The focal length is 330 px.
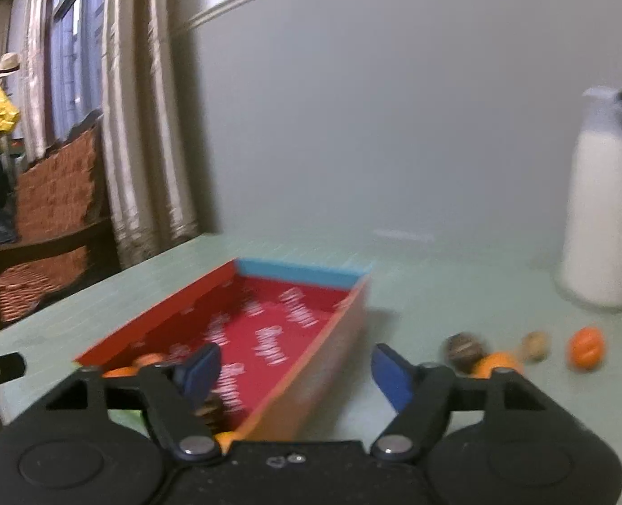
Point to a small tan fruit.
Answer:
(536, 347)

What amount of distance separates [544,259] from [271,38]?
0.61m

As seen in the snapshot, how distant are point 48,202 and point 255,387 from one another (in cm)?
131.0

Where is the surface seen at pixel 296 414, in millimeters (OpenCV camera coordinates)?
(-9, 105, 201)

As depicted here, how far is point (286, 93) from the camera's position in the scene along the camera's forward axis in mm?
575

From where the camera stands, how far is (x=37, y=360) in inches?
11.01

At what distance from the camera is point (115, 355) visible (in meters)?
0.24

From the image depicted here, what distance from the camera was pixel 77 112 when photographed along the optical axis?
150.6 cm

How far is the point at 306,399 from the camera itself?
214 millimetres

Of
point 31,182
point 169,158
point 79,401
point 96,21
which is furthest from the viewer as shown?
point 31,182

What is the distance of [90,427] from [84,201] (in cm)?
95.2

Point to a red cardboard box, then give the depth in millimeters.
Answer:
(278, 324), 349 millimeters

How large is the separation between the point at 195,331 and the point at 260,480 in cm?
30.8

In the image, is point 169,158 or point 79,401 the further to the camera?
point 169,158

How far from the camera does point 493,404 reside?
6.5 cm

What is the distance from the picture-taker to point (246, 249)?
598mm

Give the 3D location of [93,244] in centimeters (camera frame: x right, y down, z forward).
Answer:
(-56.8, -2.8, 74.4)

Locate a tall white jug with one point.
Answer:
(604, 215)

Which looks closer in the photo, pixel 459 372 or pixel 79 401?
pixel 79 401

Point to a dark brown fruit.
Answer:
[462, 347]

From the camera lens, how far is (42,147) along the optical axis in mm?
1344
